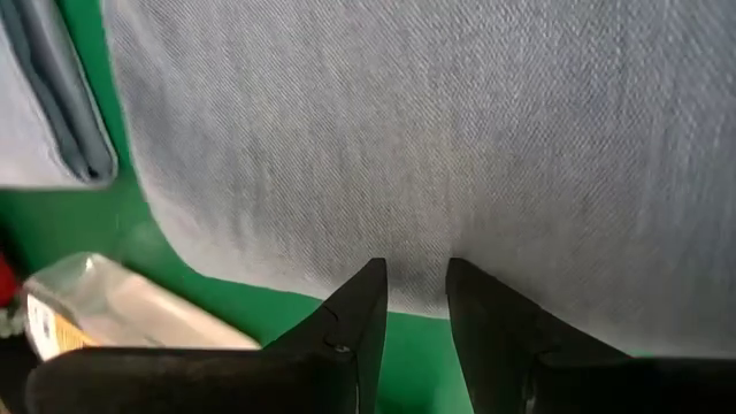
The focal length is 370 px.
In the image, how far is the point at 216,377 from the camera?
36mm

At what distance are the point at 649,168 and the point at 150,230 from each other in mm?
213

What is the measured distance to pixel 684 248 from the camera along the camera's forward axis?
0.089 meters

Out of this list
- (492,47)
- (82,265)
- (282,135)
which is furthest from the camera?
(82,265)

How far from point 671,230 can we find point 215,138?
15.0cm

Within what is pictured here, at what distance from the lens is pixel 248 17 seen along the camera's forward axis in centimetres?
12.0

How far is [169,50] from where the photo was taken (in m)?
0.139

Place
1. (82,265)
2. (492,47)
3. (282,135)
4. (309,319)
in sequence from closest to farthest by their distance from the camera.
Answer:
1. (309,319)
2. (492,47)
3. (282,135)
4. (82,265)

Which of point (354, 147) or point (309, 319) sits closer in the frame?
point (309, 319)

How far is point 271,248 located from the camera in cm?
16.0

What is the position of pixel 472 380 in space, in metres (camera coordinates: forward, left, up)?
(0.083, -0.023, -0.038)

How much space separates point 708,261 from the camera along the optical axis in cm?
8.7

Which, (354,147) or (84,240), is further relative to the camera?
(84,240)

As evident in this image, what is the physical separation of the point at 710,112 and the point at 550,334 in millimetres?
61

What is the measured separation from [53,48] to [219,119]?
0.276ft

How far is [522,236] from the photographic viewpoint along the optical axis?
10.8 centimetres

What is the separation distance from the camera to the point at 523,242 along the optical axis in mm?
108

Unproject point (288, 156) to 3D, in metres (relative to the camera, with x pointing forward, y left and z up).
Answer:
(0.136, 0.030, 0.020)

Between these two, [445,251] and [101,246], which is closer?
[445,251]

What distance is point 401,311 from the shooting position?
0.137 m

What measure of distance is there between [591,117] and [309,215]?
0.317 feet

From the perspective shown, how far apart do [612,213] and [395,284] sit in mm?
72

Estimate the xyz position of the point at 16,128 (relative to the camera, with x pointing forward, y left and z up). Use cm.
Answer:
(17.0, 16.4, 3.8)
